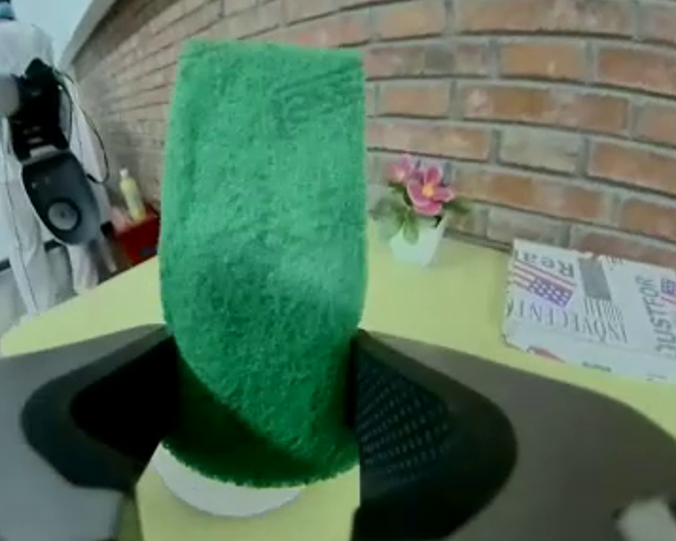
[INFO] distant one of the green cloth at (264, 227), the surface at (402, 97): surface at (402, 97)
